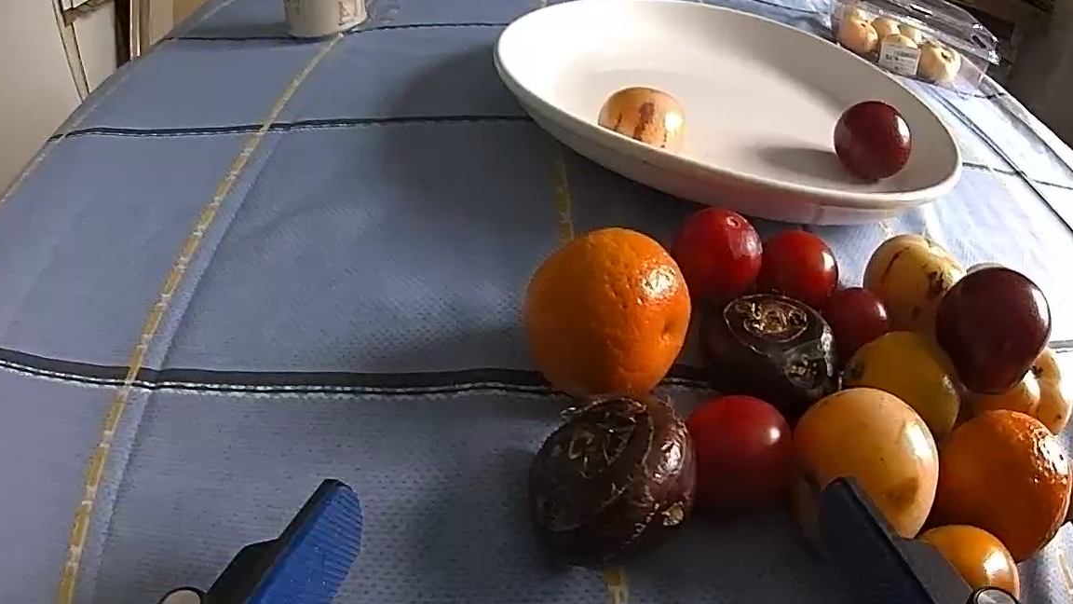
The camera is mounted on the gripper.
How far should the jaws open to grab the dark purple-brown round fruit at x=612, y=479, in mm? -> 39 mm
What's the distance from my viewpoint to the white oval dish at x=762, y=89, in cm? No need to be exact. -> 34 cm
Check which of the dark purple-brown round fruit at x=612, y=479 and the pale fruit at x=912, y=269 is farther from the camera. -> the pale fruit
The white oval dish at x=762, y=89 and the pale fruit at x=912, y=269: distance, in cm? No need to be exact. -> 21 cm
